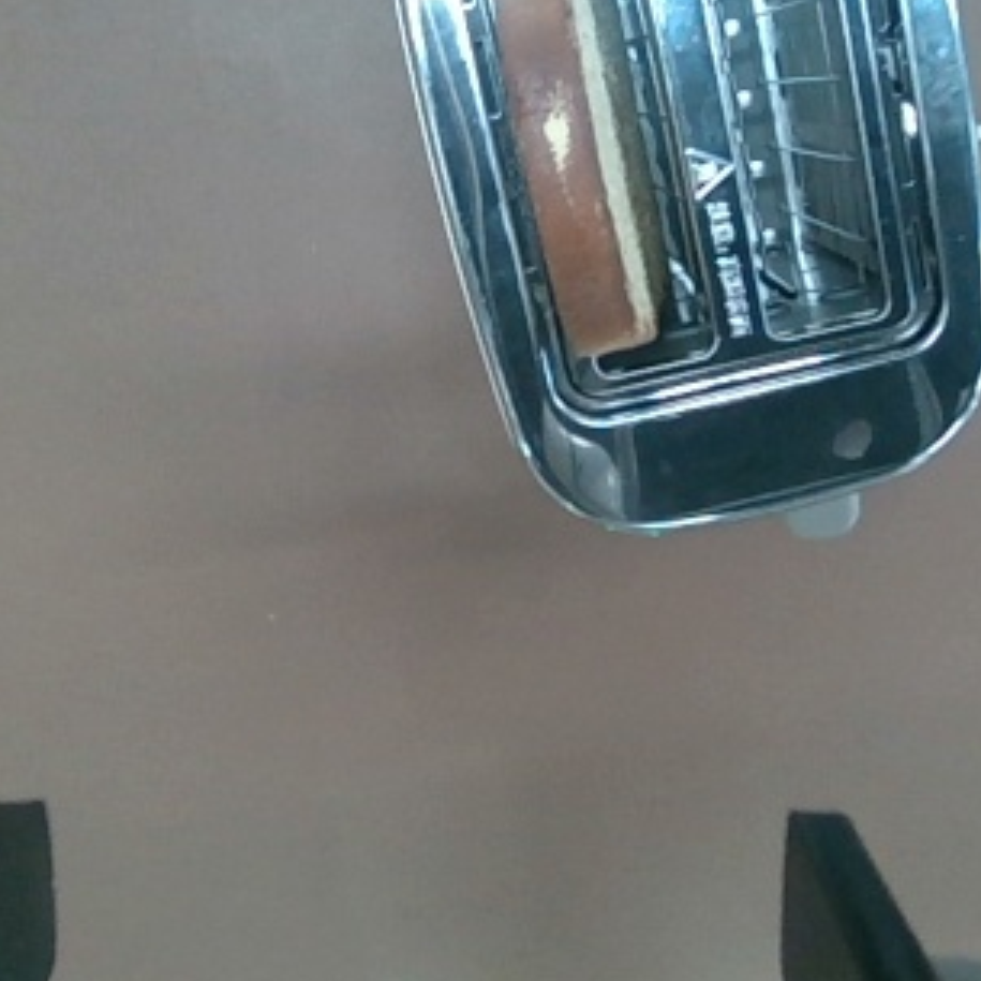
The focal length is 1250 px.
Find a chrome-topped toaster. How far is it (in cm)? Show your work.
Location: (763, 458)
Opposite edges: (427, 141), (960, 19)
Span in pixels = √((960 - 427)² + (141 - 19)²) = 547 px
Physical span ≈ 15.4 cm
Distance = focal length × physical span / span in pixels = 1250 × 15.4 / 547 = 35.2 cm
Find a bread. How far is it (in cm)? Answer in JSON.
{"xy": [586, 159], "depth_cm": 30.5}
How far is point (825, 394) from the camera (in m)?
0.370
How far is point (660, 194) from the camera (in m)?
0.362
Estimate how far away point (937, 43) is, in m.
0.349
